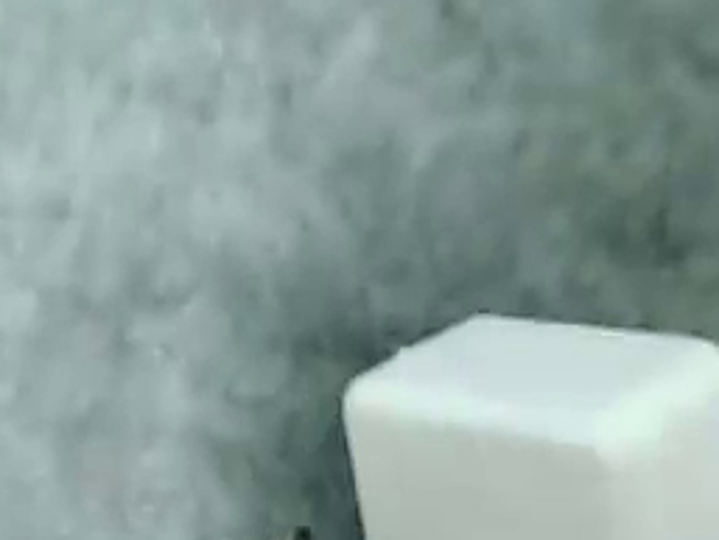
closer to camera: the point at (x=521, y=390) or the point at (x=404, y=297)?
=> The point at (x=521, y=390) is nearer.
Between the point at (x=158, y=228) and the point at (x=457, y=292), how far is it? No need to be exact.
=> Roughly 3 cm.
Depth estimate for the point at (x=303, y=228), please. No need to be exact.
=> 12 cm.
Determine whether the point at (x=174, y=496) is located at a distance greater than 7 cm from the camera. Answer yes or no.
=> yes
